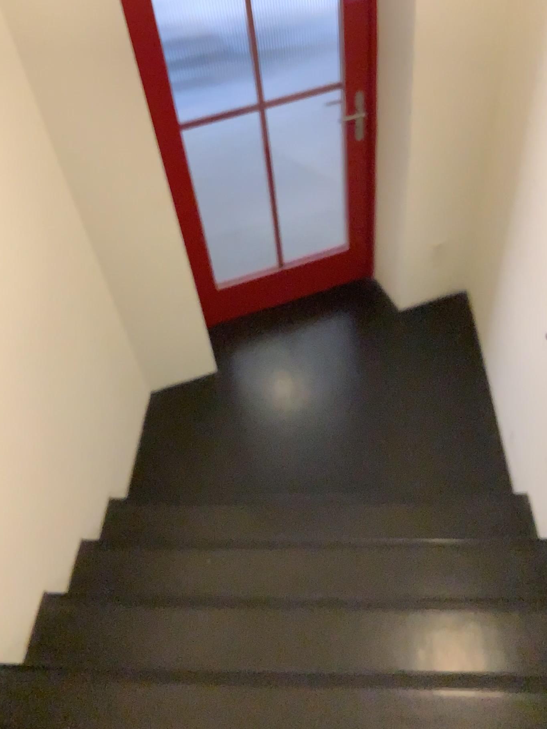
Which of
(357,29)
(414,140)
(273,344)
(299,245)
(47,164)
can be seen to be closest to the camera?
(47,164)

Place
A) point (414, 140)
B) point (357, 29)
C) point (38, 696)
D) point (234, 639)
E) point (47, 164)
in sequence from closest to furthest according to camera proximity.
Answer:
point (38, 696)
point (234, 639)
point (47, 164)
point (357, 29)
point (414, 140)

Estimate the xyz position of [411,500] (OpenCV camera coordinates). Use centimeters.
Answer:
(55, 54, 257)

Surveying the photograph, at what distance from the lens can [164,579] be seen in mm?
2184

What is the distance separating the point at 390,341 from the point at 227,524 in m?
1.37

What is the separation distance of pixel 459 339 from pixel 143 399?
1619mm

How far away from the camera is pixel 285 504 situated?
8.68 ft

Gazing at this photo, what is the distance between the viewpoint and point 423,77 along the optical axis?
2581 mm

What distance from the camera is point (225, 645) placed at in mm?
1861

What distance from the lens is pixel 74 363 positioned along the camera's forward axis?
2.39m

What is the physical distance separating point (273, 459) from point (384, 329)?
38.5 inches

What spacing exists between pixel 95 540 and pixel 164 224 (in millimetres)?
1272

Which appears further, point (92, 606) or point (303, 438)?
point (303, 438)

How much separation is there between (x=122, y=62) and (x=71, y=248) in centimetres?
67

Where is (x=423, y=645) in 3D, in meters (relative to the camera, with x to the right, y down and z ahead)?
(0.42, 0.79, 1.82)

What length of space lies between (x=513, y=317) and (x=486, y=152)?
2.85 ft

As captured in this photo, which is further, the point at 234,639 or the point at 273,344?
the point at 273,344

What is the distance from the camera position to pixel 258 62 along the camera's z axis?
2.93 metres

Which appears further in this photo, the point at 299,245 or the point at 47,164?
the point at 299,245

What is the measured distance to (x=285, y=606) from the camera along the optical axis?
202 cm

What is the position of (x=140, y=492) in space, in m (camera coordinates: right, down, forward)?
(-0.57, 0.55, 2.81)

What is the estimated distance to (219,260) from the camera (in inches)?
159

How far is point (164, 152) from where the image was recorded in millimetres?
2527
